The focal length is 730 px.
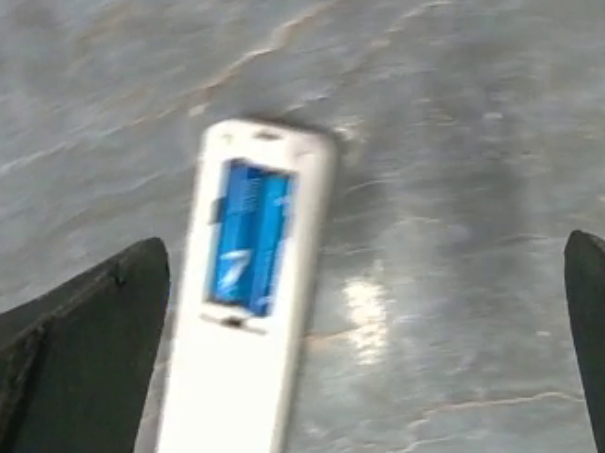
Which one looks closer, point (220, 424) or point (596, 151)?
point (596, 151)

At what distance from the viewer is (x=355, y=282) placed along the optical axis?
0.232 m

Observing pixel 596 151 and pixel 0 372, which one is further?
pixel 596 151

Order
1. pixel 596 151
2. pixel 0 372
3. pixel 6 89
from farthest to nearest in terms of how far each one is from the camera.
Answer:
pixel 6 89 → pixel 596 151 → pixel 0 372

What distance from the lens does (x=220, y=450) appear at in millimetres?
231

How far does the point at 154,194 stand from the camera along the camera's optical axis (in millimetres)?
245

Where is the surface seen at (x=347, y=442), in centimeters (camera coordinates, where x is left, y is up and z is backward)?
(-1.5, -7.0, -24.2)

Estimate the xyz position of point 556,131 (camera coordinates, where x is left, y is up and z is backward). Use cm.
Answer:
(-7.6, 2.8, -20.8)

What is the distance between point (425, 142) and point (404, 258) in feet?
0.121

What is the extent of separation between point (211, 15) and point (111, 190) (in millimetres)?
68

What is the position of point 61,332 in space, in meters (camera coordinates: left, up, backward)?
(0.033, -0.014, -0.106)

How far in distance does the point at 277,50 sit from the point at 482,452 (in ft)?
0.468

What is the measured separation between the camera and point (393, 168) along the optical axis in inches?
8.77

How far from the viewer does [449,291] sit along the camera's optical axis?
8.85 inches

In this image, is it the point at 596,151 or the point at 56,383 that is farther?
the point at 596,151

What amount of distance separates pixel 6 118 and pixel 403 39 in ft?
0.454

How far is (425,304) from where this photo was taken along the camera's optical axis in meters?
0.227

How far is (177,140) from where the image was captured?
0.240 meters

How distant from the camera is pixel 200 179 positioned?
21.8cm

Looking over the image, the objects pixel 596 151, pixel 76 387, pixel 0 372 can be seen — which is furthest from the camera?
pixel 596 151

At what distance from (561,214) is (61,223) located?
0.165 m

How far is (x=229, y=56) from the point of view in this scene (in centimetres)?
23.1

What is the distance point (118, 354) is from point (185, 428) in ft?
0.367
